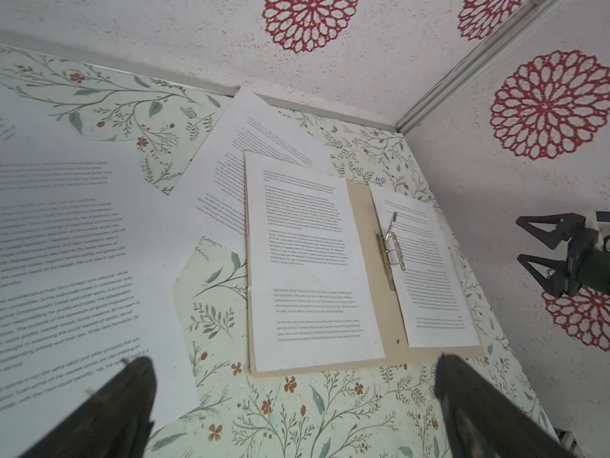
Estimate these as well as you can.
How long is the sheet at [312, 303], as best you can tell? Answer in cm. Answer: It's about 29.3 cm long.
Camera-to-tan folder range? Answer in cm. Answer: Estimated at 45.7 cm.
